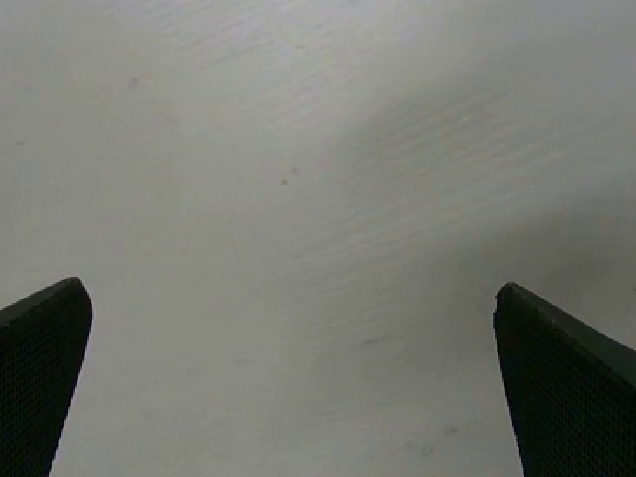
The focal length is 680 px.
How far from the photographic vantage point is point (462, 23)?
24.9 centimetres

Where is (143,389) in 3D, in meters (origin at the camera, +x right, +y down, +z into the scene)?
(-0.083, 0.072, 0.328)

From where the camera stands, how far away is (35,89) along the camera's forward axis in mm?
296

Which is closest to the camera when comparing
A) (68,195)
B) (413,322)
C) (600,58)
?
(600,58)

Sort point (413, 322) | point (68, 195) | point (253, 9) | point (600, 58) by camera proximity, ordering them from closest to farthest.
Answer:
point (600, 58) < point (253, 9) < point (413, 322) < point (68, 195)

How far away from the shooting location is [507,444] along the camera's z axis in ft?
0.961

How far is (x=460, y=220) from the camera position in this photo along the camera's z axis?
0.886ft

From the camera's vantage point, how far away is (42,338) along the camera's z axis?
130 mm

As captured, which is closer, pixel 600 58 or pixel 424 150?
pixel 600 58

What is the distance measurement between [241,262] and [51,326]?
0.165 m

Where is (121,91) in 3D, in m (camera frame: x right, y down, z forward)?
(-0.083, -0.062, 0.288)

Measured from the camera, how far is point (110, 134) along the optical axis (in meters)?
0.294

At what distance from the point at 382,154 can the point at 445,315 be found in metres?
0.072

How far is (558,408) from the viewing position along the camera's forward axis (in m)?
0.111

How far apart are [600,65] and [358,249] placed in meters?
0.116

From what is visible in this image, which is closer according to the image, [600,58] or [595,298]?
[600,58]

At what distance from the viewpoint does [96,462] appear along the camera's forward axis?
0.347 metres

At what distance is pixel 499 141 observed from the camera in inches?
10.17

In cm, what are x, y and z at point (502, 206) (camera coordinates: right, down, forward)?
(7.2, -1.3, 26.5)

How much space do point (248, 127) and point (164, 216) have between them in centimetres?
5.6

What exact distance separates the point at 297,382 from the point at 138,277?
0.086 meters

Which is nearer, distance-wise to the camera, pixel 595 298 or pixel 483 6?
pixel 483 6

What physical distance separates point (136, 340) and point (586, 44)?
9.04 inches
